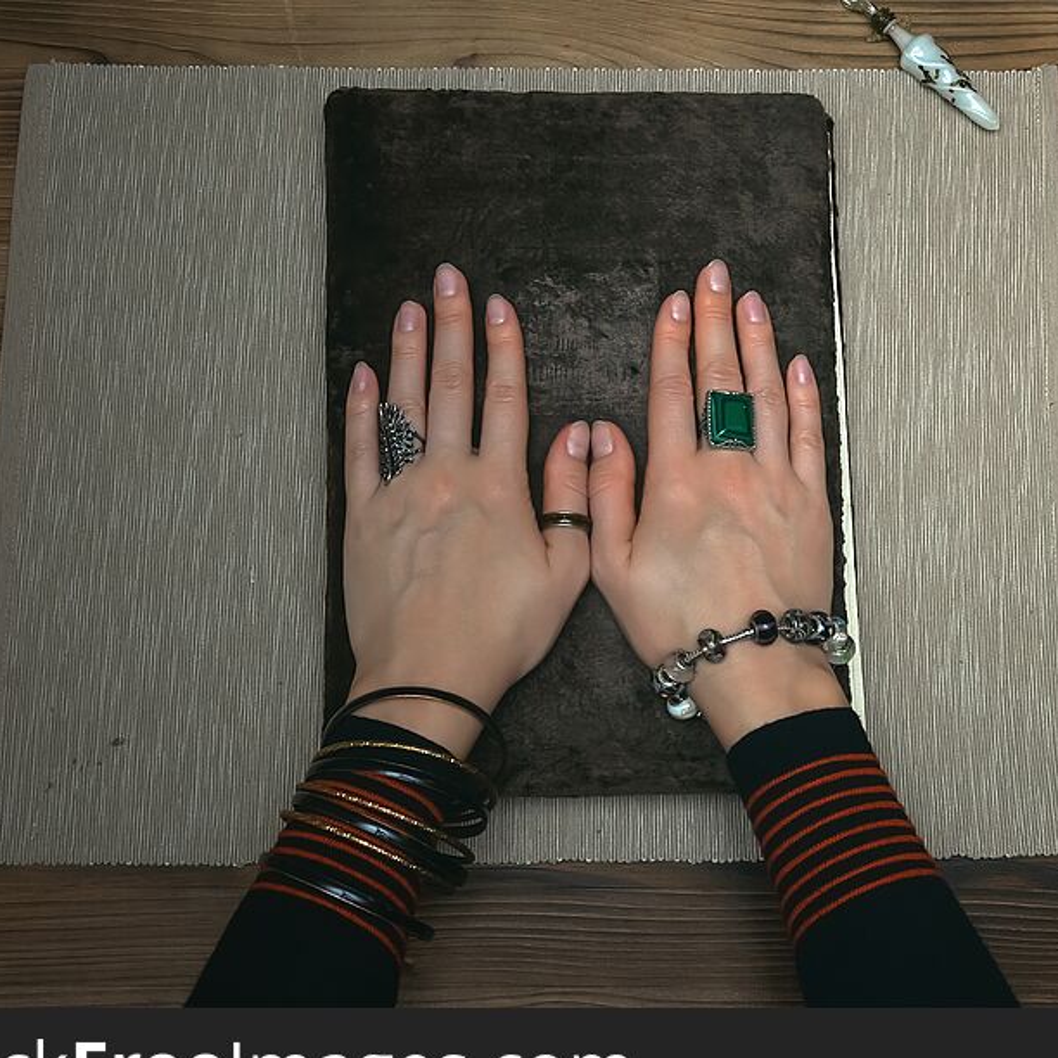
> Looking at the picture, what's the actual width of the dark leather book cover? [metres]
approx. 0.214 m
